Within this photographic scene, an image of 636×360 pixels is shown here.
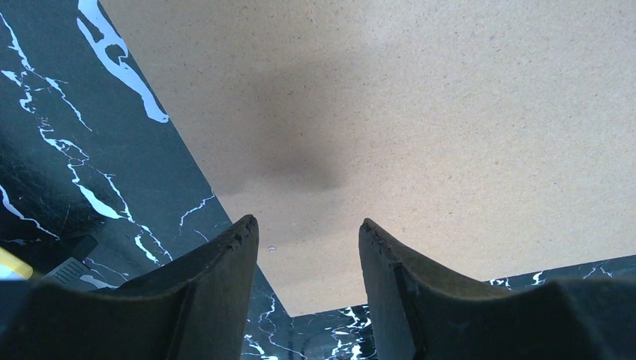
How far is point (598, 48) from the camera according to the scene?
13.0 cm

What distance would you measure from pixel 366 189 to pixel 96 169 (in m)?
0.13

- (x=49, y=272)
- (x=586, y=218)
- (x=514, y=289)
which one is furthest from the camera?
(x=514, y=289)

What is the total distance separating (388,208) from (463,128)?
0.06m

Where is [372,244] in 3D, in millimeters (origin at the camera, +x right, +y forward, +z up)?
(21, 113, -21)

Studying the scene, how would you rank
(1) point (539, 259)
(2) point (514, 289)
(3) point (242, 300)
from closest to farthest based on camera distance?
(3) point (242, 300) < (1) point (539, 259) < (2) point (514, 289)

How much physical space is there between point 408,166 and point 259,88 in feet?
0.27

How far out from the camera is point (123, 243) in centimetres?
19.1

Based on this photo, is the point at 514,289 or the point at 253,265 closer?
the point at 253,265

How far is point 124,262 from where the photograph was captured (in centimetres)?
20.4

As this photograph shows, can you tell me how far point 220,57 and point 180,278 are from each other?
0.08m

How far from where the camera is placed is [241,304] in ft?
0.38

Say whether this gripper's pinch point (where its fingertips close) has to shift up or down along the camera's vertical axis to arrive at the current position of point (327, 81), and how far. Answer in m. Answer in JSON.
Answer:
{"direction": "up", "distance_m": 0.059}

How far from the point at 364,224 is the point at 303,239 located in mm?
70

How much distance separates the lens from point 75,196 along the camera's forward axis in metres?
0.16

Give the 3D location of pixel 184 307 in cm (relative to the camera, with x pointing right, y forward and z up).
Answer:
(-2.5, 6.4, -2.5)

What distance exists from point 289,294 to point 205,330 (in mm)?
164

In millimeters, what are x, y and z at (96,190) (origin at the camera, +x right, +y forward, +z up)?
(-109, 162, -4)

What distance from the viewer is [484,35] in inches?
4.85

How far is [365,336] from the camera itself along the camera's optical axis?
0.992 feet

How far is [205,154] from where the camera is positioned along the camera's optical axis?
0.15m

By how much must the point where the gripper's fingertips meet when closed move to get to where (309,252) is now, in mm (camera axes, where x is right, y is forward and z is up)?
(1, 54, -26)

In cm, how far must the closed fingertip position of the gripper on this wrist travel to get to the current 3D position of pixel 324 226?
4.1

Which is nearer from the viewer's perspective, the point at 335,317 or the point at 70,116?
the point at 70,116

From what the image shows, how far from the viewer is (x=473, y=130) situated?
0.15 m

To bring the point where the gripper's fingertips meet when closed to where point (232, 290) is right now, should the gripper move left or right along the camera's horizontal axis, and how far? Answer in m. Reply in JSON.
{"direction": "left", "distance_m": 0.023}

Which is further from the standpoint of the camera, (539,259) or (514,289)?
(514,289)
